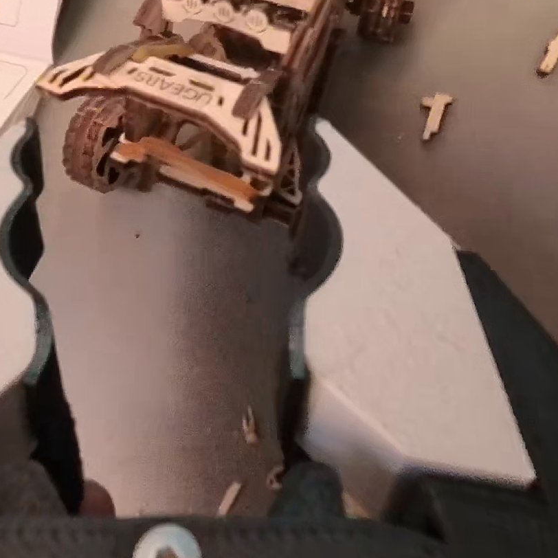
depth reading for the surface at (x=23, y=238)	3.7 inches.
the surface at (x=319, y=163) depth (from camera)	4.6 inches.
the surface at (x=328, y=458) depth estimate	3.1 inches.
the surface at (x=453, y=509) distance from lens	2.6 inches.
line length the surface at (x=23, y=238) to the surface at (x=319, y=163)	2.4 inches.
